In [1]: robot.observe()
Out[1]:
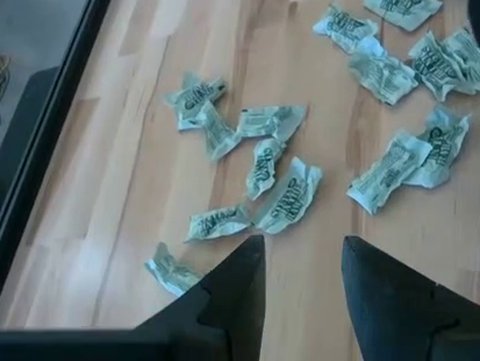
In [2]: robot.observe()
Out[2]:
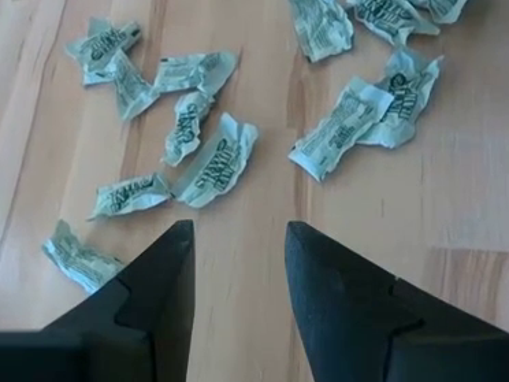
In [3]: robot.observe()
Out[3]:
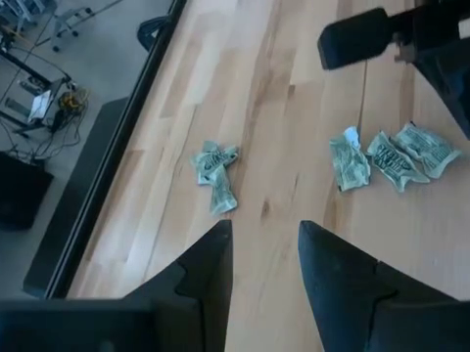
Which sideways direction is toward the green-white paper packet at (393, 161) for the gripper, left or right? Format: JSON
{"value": "right"}
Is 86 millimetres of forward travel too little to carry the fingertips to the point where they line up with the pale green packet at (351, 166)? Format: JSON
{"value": true}
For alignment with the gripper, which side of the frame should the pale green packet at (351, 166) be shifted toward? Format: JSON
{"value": "left"}
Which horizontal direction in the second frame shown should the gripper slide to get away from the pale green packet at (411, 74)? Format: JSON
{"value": "left"}
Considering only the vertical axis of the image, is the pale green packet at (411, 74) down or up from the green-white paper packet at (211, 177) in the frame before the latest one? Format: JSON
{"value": "up"}
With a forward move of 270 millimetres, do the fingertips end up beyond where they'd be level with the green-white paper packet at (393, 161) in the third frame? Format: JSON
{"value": true}
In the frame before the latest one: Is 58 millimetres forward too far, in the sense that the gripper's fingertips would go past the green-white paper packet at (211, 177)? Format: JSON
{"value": false}
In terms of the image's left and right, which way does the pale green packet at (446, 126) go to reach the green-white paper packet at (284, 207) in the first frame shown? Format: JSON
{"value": "left"}
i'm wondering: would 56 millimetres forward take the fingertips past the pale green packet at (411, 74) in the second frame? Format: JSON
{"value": false}
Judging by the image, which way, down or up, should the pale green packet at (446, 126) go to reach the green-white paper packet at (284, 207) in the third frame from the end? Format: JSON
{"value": "down"}
